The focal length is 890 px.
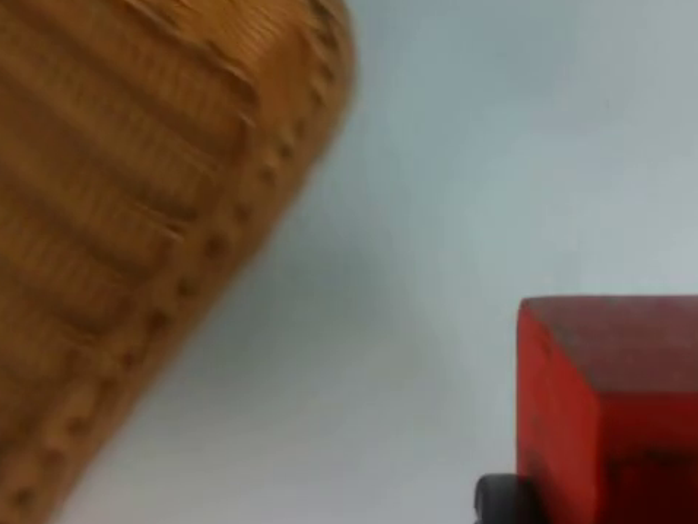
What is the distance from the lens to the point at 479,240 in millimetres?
298

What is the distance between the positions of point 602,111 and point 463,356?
9.4 centimetres

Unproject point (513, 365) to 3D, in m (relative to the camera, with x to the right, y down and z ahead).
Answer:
(0.054, 0.034, 0.293)

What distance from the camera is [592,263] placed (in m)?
0.294

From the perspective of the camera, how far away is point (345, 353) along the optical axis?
0.297m

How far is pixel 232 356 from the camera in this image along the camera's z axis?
0.984 feet

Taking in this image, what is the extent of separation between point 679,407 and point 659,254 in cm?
22.8

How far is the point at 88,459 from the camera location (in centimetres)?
24.1

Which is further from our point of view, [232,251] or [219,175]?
[219,175]

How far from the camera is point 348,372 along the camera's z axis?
0.973 feet

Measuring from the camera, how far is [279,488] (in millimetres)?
295

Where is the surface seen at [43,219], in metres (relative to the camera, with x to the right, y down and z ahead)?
(-0.100, -0.014, 0.298)

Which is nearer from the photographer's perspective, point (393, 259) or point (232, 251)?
point (232, 251)

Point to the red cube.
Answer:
(681, 457)

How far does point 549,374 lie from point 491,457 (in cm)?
20.1

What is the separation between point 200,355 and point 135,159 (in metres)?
0.068

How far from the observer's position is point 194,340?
0.302 m
